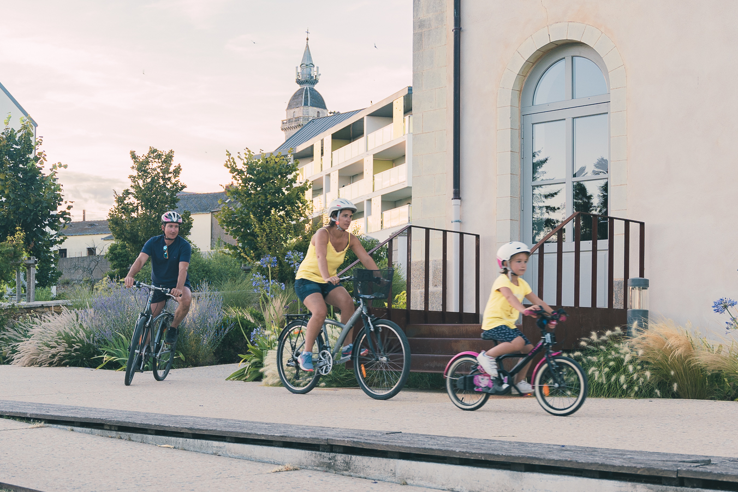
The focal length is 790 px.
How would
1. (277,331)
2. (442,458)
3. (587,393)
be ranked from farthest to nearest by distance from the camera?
(277,331), (587,393), (442,458)

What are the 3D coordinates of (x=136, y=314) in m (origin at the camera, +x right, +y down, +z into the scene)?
(-3.30, 0.98, 11.36)

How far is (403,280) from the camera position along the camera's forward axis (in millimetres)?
17992

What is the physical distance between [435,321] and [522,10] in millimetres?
3956

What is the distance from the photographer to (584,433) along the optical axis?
4448mm

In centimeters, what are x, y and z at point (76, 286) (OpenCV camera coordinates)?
(-520, 73, 1428)

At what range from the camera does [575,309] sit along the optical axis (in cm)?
743

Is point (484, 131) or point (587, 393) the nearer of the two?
point (587, 393)

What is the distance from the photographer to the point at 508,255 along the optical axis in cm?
605

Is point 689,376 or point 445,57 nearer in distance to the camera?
point 689,376

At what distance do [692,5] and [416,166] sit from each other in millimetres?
3865

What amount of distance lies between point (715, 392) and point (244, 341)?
750cm

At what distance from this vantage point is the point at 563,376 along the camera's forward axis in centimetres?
563

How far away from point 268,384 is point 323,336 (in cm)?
133

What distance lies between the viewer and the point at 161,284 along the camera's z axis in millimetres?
8574

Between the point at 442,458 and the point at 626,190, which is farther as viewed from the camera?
the point at 626,190

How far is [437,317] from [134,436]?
16.2 ft

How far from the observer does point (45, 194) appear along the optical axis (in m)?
20.3

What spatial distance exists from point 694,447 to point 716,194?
4902 mm

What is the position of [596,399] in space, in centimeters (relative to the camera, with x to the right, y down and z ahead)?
(192, 130, 663)

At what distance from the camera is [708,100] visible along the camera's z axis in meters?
8.24

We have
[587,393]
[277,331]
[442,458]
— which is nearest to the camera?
[442,458]

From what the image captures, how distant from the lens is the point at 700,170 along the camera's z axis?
8226 millimetres
